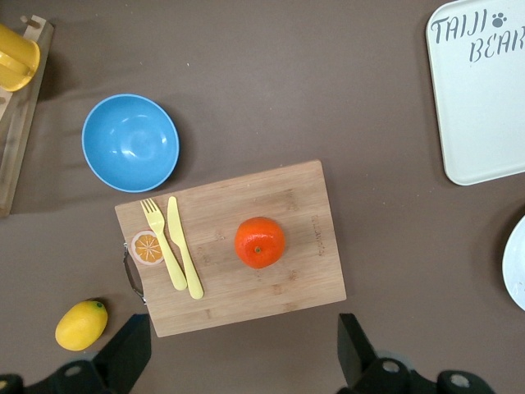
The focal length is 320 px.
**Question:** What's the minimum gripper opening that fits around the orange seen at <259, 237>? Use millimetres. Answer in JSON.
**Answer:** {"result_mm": 72}

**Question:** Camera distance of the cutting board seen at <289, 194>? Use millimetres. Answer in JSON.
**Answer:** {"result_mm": 492}

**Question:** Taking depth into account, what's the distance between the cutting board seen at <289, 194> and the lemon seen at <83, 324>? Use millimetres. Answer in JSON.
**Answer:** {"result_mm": 385}

